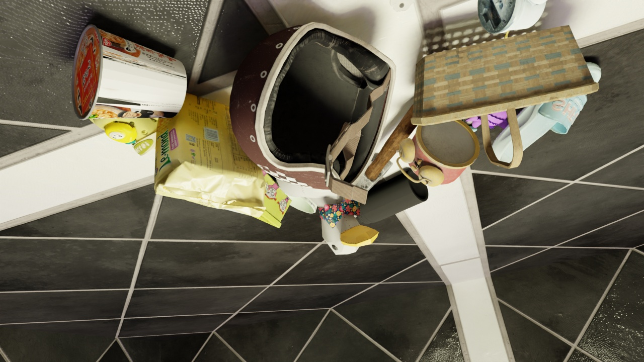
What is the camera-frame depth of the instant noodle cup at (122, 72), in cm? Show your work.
Edge pixels: (72, 73), (186, 74)
True size across the view ≈ 15.8 cm
Apparent size = √((186 - 72)² + (74 - 73)²) = 114 px
Focal length ≈ 460 px
Depth = focal length · true size / apparent size = 460 · 15.8 / 114 = 63.8 cm
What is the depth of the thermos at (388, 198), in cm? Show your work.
Edge pixels: (357, 218), (427, 186)
True size across the view ≈ 19.5 cm
Apparent size = √((427 - 357)² + (218 - 186)²) = 77 px
Depth = focal length · true size / apparent size = 460 · 19.5 / 77 = 116.5 cm
